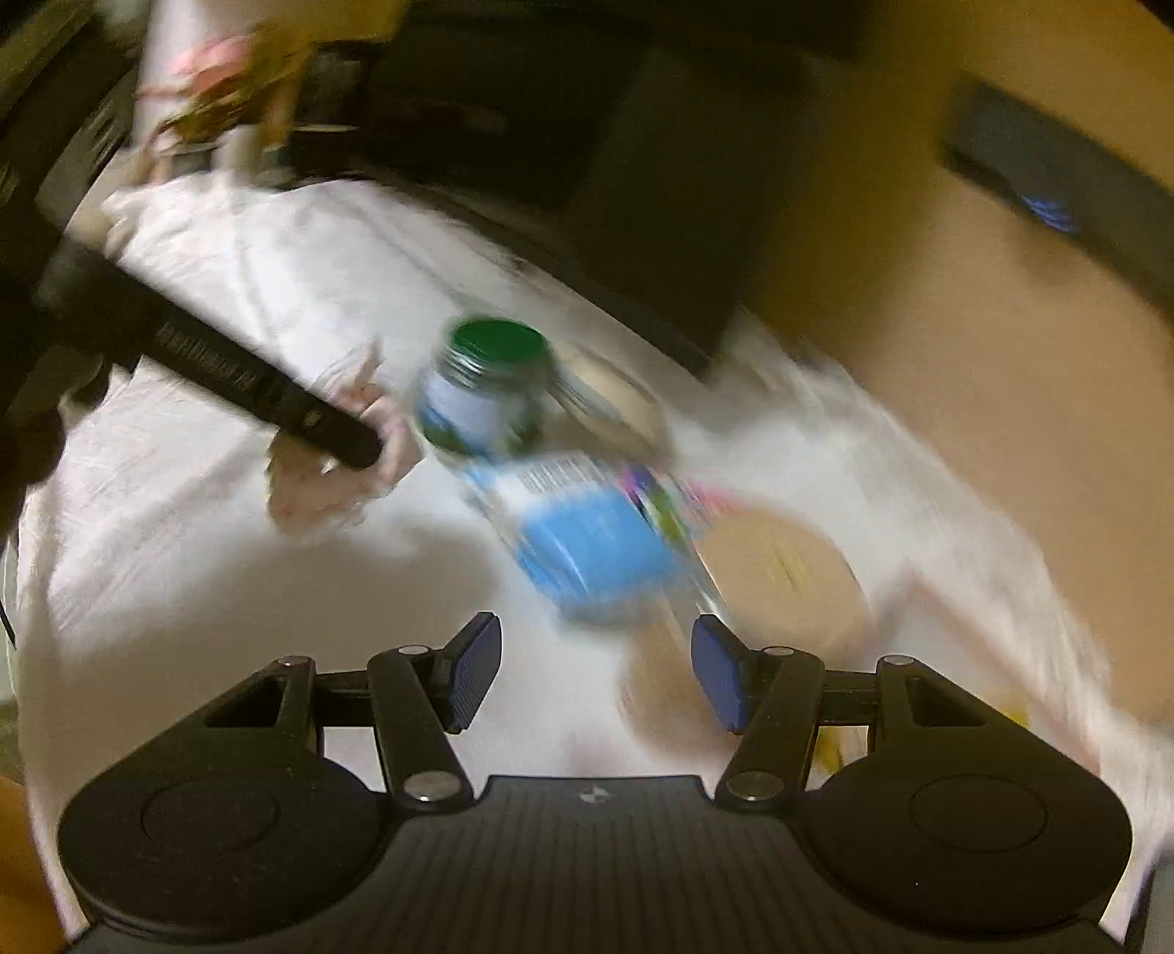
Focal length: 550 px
Question: camera to the green lid distance pls
(Unit: cm)
Answer: About 30.1 cm.

Question: Does the green-lidded jar stretch wider than 3 cm? Write 1 for yes and 0 for no.
Answer: 1

Question: Which is at less depth: the green-lidded jar or the white sheet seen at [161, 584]?
Answer: The white sheet.

Question: Tell me how far it is between the green-lidded jar seen at [478, 405] and the green lid seen at [495, 343]. (Unit: cm)
Answer: About 3.9 cm.

